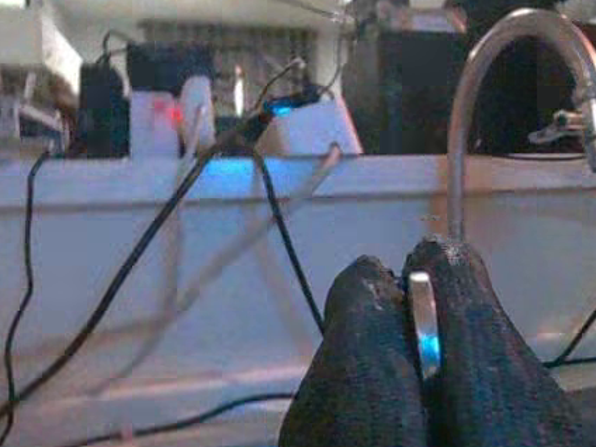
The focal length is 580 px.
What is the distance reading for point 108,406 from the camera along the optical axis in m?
0.492

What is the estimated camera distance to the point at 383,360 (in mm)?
67

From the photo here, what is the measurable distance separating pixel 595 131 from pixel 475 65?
0.494 ft

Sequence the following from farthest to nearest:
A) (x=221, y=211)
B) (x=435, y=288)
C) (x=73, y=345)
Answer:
(x=221, y=211), (x=73, y=345), (x=435, y=288)

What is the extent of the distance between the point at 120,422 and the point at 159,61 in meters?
0.312

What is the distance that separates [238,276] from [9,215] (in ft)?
0.601

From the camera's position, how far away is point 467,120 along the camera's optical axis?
0.472 metres

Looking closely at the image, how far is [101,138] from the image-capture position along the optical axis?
52.1 centimetres

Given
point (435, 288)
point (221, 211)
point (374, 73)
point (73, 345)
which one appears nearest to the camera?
point (435, 288)

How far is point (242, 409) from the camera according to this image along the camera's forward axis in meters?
0.508

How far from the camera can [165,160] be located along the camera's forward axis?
18.60 inches

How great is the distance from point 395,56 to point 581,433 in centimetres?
58.9

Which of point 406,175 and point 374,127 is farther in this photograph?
point 374,127

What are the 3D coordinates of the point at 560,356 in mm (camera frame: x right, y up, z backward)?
(279, -142, -576)

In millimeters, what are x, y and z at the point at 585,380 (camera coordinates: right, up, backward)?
(292, -160, -544)

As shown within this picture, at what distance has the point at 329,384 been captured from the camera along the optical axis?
65 millimetres

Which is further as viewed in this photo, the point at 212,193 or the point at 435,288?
the point at 212,193

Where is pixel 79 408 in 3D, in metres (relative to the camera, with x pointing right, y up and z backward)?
(-0.180, -0.154, -0.488)

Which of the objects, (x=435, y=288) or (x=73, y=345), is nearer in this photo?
(x=435, y=288)

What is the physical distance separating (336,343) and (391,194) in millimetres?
457

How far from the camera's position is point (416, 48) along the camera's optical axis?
606 millimetres

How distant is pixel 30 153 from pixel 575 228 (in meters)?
0.510

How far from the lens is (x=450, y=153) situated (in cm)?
49.2
